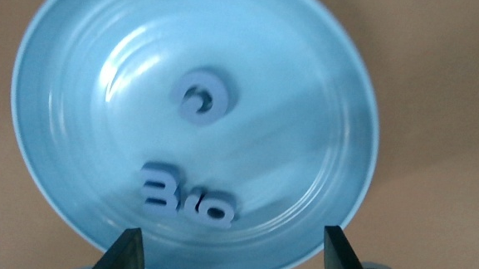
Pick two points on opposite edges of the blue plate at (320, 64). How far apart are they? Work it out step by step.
True span: about 19.2 cm
Opposite edges: (25, 34), (366, 193)
Apparent span = sqrt((366 - 25)^2 + (193 - 34)^2) = 376 px
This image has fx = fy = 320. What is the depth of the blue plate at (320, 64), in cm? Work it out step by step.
Depth = focal length * true span / apparent span = 320 * 19.2 / 376 = 16.3 cm
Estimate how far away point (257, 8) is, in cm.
16.0
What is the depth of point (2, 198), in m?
0.234
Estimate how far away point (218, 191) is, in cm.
20.6
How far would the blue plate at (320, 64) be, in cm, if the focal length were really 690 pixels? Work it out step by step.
Depth = focal length * true span / apparent span = 690 * 19.2 / 376 = 35.2 cm
